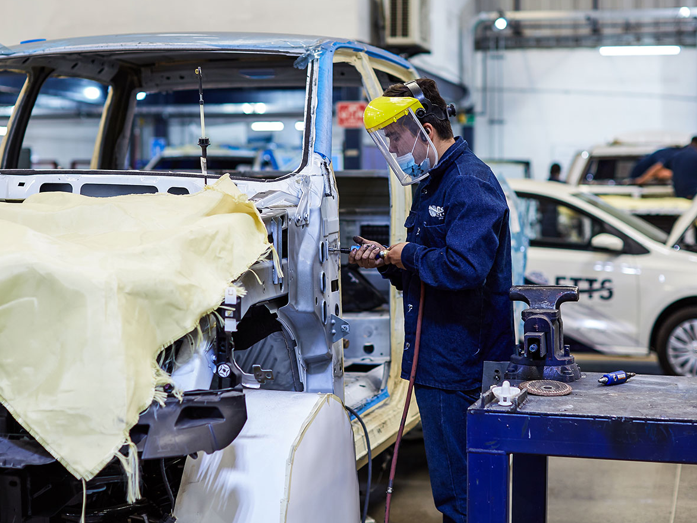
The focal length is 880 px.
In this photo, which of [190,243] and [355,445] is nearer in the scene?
[190,243]

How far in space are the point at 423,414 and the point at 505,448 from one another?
93cm

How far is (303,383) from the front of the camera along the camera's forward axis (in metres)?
3.16

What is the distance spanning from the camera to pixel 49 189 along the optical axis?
309cm

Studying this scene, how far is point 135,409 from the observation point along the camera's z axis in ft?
6.44

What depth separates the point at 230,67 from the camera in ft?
15.2

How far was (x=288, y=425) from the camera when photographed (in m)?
2.48

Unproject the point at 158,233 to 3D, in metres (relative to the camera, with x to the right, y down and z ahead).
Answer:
(-0.51, -0.08, 2.33)

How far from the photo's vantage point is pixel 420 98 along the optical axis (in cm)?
309

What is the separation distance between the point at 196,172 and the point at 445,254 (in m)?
0.91

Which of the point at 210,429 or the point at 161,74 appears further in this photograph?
the point at 161,74

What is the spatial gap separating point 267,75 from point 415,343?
2.06m

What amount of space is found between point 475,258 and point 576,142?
17203 millimetres

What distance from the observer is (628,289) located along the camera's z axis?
729 centimetres

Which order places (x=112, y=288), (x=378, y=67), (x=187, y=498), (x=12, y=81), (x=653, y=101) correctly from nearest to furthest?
(x=112, y=288) → (x=187, y=498) → (x=378, y=67) → (x=12, y=81) → (x=653, y=101)

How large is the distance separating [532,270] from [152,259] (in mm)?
5582

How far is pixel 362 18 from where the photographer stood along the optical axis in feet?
33.9

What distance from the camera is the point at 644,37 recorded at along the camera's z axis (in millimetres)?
18780

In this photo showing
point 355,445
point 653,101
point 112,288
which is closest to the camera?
point 112,288

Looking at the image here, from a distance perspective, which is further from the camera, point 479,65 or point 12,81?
point 479,65

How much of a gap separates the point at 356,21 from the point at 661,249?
4565mm

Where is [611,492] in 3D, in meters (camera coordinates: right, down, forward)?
(1.41, 1.25, 4.74)

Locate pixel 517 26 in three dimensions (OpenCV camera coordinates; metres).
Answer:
(3.61, -5.03, 18.79)
